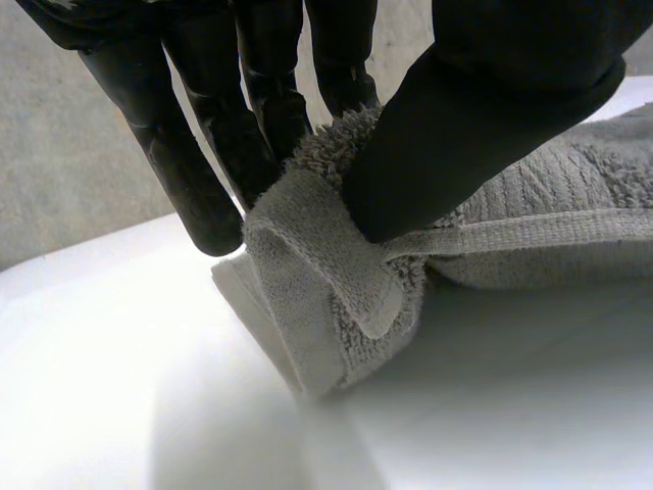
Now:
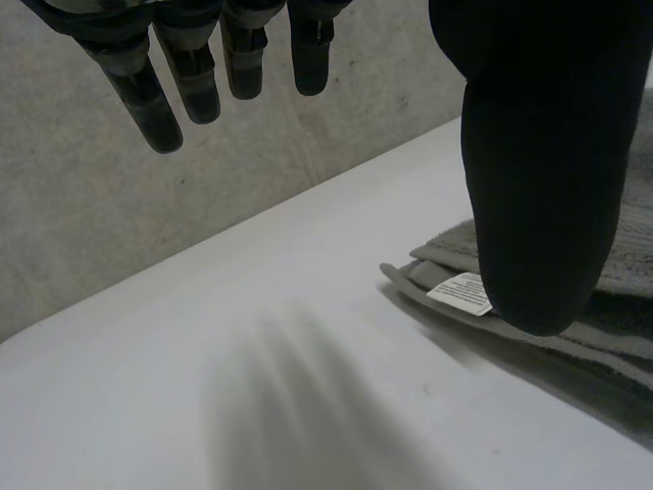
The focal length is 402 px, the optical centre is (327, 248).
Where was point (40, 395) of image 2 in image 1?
[47, 322]
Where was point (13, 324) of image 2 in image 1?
[17, 253]
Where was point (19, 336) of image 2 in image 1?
[22, 266]
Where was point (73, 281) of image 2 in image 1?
[83, 219]
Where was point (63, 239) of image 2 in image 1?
[78, 176]
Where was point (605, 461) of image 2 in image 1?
[630, 433]
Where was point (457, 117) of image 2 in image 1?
hidden
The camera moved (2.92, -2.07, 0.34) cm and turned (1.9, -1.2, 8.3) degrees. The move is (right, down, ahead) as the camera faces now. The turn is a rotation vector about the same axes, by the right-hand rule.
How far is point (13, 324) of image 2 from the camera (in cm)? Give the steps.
Match in image 1: (17, 253)
Lens distortion: small
Without the rotation = (17, 253) rotated by (-1.9, 1.2, -8.3) degrees = (34, 310)
Parallax in x = 34 - 13 = 21 px
Pixels from centre = 34 - 327 = -293 px
Depth = (focal length · move right - pixels from centre · move ahead) / parallax = (402 · 2.92 - (-293) · 0.34) / 21 = (1173.84 - (-99.62)) / 21 = 1273.46 / 21 = 60.6 cm
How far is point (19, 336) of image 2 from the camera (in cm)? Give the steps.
Match in image 1: (22, 266)
Lens distortion: small
Without the rotation = (22, 266) rotated by (-1.9, 1.2, -8.3) degrees = (41, 322)
Parallax in x = 41 - 19 = 22 px
Pixels from centre = 41 - 327 = -286 px
Depth = (focal length · move right - pixels from centre · move ahead) / parallax = (402 · 2.92 - (-286) · 0.34) / 22 = (1173.84 - (-97.24)) / 22 = 1271.08 / 22 = 57.8 cm
